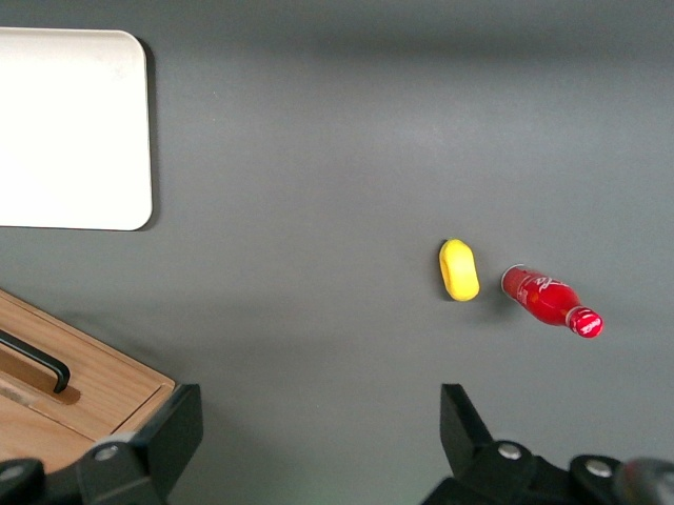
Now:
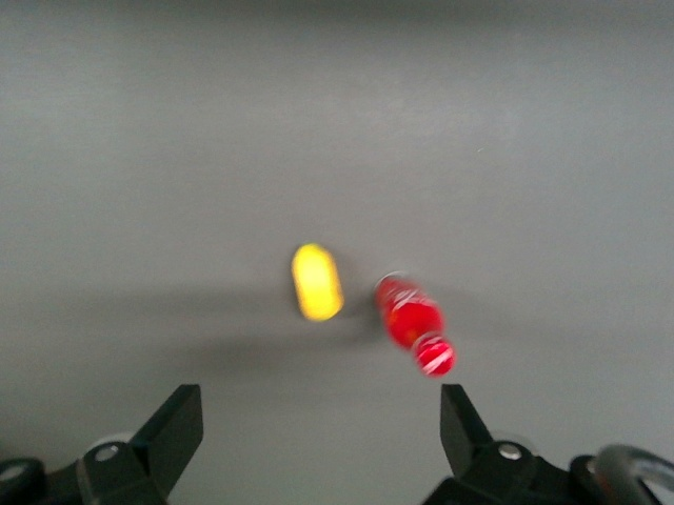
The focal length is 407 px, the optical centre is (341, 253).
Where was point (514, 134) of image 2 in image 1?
[625, 150]
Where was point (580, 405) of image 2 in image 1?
out of view
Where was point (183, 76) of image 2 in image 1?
[359, 105]
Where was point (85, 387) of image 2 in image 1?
[265, 354]
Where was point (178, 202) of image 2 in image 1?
[349, 205]
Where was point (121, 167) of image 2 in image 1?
[306, 178]
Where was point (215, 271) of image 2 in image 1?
[375, 262]
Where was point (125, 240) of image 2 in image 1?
[306, 236]
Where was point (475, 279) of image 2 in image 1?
[587, 270]
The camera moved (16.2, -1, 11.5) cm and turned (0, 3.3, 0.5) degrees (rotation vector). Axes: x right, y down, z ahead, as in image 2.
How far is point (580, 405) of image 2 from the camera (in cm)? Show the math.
Same point in image 1: out of view, so can't triangulate
Depth ≈ 53.0 cm
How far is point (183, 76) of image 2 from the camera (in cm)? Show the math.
Same point in image 1: (359, 105)
Lens distortion: small
With the camera's turn undone = (359, 105) rotated by (0, -3.3, -0.5) degrees = (334, 105)
Parallax in x = 334 - 183 = 151 px
Pixels from centre = 334 - 341 = -7 px
Depth = (focal length · move right - pixels from centre · move ahead) / parallax = (407 · 16.2 - (-7) · 11.5) / 151 = (6593.4 - (-80.5)) / 151 = 6673.9 / 151 = 44.2 cm
